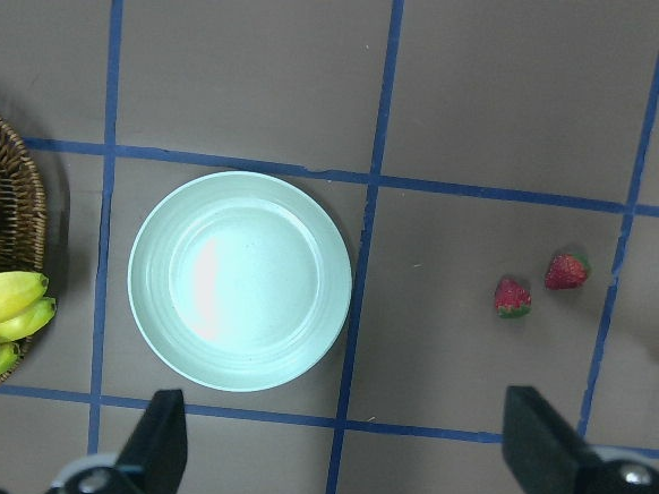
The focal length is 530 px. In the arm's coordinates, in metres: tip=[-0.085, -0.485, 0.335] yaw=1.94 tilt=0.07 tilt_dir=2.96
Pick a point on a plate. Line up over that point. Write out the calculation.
Plate: pixel (240, 274)
Going straight down, the gripper lands at: (313, 260)
Error right in the image ≈ -0.067 m
Error up in the image ≈ -0.012 m
Image right, in the arm's axes = (cos(yaw), sin(yaw)) = (cos(1.94), sin(1.94)) = (-0.361, 0.933)
Image up, in the arm's axes = (-sin(yaw), cos(yaw)) = (-0.933, -0.361)
Move = error right * image right + error up * image up = -0.067 * (-0.361, 0.933) + (-0.012) * (-0.933, -0.361) = (0.035, -0.058) m
New position = tip + move = (-0.085, -0.485) + (0.035, -0.058) = (-0.050, -0.543) m
Distance to move = sqrt(0.035^2 + (-0.058)^2) = 0.068 m
Already lined up (within 0.02 m)? 0.068 >= 0.02, so no
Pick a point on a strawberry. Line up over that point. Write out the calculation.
Strawberry: pixel (512, 297)
Going straight down, the gripper lands at: (313, 260)
Error right in the image ≈ 0.175 m
Error up in the image ≈ -0.035 m
Image right, in the arm's axes = (cos(yaw), sin(yaw)) = (cos(1.94), sin(1.94)) = (-0.361, 0.933)
Image up, in the arm's axes = (-sin(yaw), cos(yaw)) = (-0.933, -0.361)
Move = error right * image right + error up * image up = 0.175 * (-0.361, 0.933) + (-0.035) * (-0.933, -0.361) = (-0.031, 0.176) m
New position = tip + move = (-0.085, -0.485) + (-0.031, 0.176) = (-0.116, -0.309) m
Distance to move = sqrt((-0.031)^2 + 0.176^2) = 0.179 m
Already lined up (within 0.02 m)? 0.179 >= 0.02, so no
